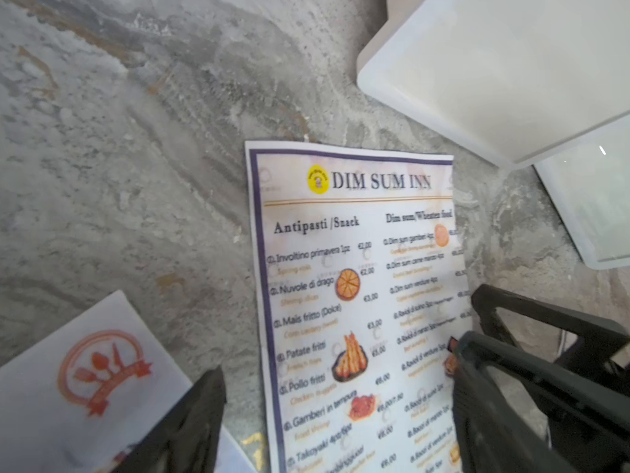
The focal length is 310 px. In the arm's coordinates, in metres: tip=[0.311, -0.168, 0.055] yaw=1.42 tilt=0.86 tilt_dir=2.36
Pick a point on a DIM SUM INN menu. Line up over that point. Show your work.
DIM SUM INN menu: at (366, 307)
Where the gripper would land: (282, 350)
Gap right in the picture ~ 0.046 m
Gap up in the picture ~ 0.013 m
Picture right, in the arm's axes = (cos(yaw), sin(yaw)) = (cos(1.42), sin(1.42)) = (0.150, 0.989)
Picture up, in the arm's axes = (-sin(yaw), cos(yaw)) = (-0.989, 0.150)
Move = gap right * picture right + gap up * picture up = 0.046 * (0.150, 0.989) + 0.013 * (-0.989, 0.150) = (-0.006, 0.047) m
Goal = tip + move = (0.311, -0.168) + (-0.006, 0.047) = (0.305, -0.121) m
Length of the move = sqrt((-0.006)**2 + 0.047**2) = 0.047 m
Lined up to begin with (within 0.02 m)? 0.047 >= 0.02, so no
